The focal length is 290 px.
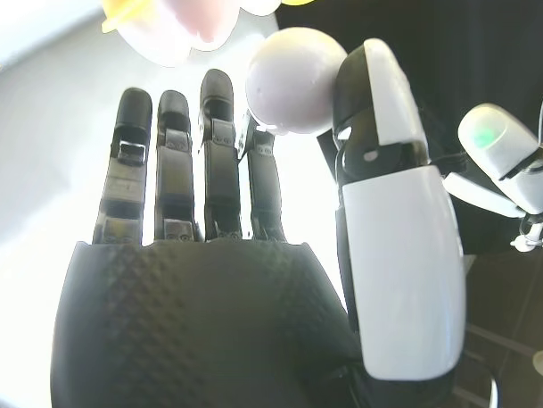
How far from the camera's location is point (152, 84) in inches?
14.12

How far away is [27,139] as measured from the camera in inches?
12.02

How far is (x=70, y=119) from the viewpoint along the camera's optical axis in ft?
1.071

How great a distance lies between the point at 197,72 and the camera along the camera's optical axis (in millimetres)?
379

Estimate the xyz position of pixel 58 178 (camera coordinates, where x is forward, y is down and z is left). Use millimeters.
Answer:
(326, -30, 247)

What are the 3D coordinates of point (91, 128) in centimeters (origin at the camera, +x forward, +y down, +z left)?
(33.7, -9.0, 21.3)

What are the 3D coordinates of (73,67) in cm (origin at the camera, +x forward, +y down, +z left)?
(32.0, -15.4, 22.3)

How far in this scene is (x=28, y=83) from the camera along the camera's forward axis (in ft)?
0.984

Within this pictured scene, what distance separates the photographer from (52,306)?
331 mm

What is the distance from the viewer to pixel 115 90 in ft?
1.125

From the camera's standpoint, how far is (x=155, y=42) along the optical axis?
0.175 meters

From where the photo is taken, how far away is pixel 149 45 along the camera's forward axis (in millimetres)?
178
